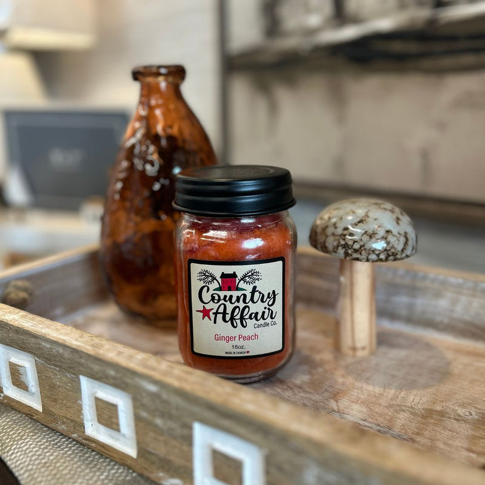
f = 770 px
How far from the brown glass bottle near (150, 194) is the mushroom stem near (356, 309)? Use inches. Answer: 6.8
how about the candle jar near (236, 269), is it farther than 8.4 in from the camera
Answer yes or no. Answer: yes
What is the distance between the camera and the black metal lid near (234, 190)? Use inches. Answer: 18.0
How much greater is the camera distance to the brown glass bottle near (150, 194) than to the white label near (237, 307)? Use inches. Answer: 3.8
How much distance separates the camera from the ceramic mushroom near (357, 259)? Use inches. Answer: 19.7
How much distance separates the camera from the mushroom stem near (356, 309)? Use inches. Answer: 21.4
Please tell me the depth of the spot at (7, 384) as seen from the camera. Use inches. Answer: 19.6
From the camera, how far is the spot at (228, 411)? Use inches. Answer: 15.3
